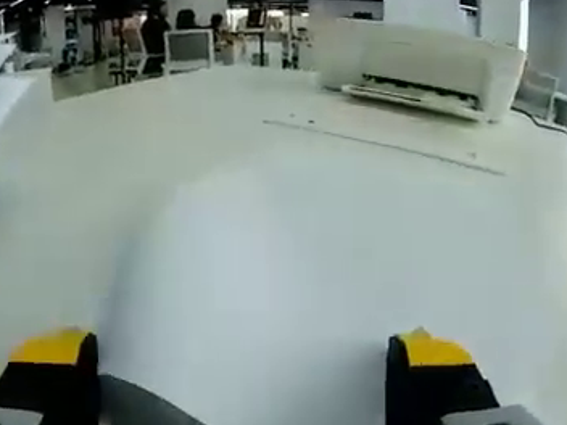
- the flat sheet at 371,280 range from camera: 16.5 cm
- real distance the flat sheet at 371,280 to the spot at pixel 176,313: 9.4 cm
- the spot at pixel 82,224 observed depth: 18.8 cm
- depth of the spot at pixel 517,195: 26.1 cm
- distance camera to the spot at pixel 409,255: 18.4 cm
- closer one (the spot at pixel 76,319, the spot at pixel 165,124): The spot at pixel 76,319
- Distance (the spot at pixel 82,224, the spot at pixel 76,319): 8.4 cm
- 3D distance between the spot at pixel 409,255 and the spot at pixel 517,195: 16.9 cm
